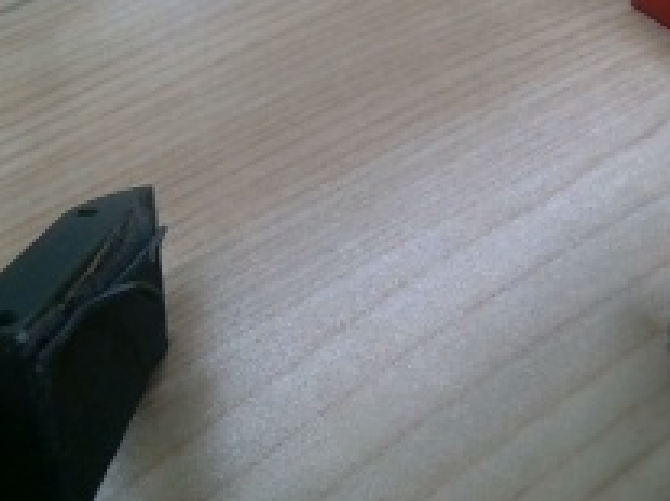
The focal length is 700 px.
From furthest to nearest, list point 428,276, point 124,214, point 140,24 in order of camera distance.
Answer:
point 140,24
point 428,276
point 124,214

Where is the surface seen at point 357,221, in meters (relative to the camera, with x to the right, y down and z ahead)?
(0.004, -0.005, 0.110)

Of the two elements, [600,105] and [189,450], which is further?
[600,105]

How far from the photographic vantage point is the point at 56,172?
0.376ft

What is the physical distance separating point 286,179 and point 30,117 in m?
0.05

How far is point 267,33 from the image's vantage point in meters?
0.13

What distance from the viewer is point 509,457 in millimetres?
94

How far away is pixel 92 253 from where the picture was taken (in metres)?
0.07

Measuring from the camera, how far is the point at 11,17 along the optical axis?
129mm

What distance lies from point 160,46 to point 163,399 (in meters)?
0.06

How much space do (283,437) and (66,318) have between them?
40mm

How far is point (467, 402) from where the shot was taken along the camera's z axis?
9.7 cm

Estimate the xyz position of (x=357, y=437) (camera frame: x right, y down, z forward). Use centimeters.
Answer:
(0.3, 2.5, 9.6)

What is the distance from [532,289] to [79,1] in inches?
3.82

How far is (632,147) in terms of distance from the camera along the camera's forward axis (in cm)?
11.4

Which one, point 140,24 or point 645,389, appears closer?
point 645,389

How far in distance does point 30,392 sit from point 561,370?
6.9cm

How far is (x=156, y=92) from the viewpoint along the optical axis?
0.12 m

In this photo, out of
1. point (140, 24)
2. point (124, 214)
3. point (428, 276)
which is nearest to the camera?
point (124, 214)

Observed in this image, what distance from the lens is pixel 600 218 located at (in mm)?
109

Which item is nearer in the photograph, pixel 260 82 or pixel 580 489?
pixel 580 489

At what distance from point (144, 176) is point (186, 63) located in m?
0.02

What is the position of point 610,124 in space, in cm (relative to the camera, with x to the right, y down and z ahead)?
(4.6, -2.1, 11.6)
